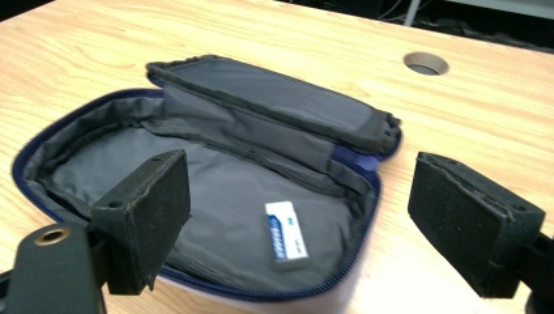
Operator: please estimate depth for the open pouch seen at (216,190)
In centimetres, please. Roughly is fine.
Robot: Close to 20 centimetres.
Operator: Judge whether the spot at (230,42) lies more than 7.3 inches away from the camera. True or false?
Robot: True
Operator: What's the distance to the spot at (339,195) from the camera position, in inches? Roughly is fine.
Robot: I'd say 8 inches.
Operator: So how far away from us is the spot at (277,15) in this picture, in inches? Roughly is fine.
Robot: That's 16 inches.
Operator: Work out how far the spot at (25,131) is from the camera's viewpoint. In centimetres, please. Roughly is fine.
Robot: Around 26 centimetres.
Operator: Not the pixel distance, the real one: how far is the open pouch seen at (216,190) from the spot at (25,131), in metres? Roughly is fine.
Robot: The distance is about 0.20 metres.
